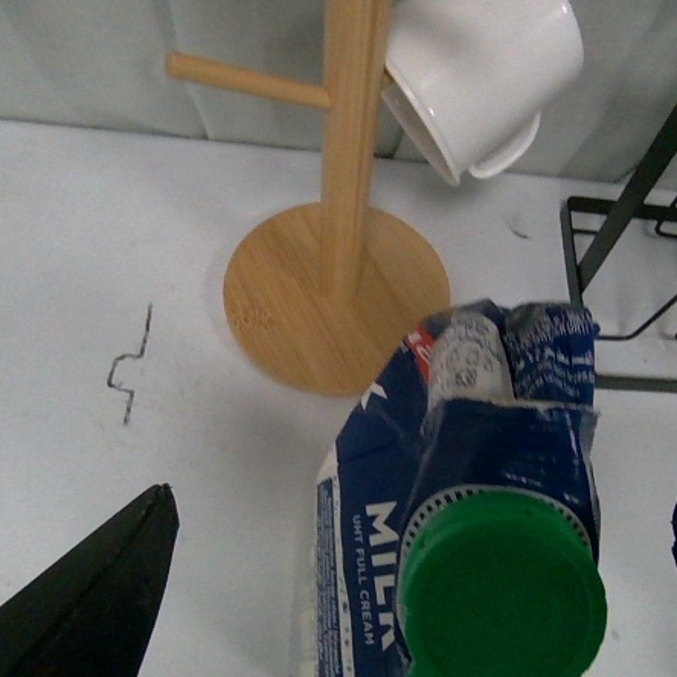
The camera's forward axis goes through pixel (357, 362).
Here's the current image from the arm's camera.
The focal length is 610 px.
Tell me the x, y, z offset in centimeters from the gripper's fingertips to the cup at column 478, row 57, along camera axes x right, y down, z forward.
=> [3.4, -13.2, 11.7]
